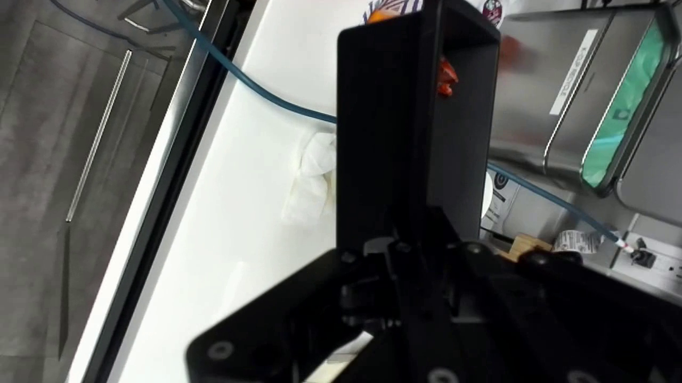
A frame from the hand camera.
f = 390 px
> What depth does the camera see the black tray located at (x=381, y=133) at (cm)?
roughly 16.8 cm
> i need the depth for the off-white counter located at (x=251, y=175)
Give it in cm.
roughly 46.0 cm
> quick q: the spot at pixel (x=659, y=129) under 76 cm from the cam? True or false?
true
> Looking at this photo, would you say the spot at pixel (x=5, y=347) is nearer to the camera than the spot at pixel (x=163, y=168)? True or false?
false
> Between the spot at pixel (x=118, y=22) and the spot at pixel (x=378, y=167), which is further from where the shot was taken?
the spot at pixel (x=118, y=22)
> Depth to the spot at pixel (x=135, y=185), please. Give it in cm.
roughly 45.4 cm
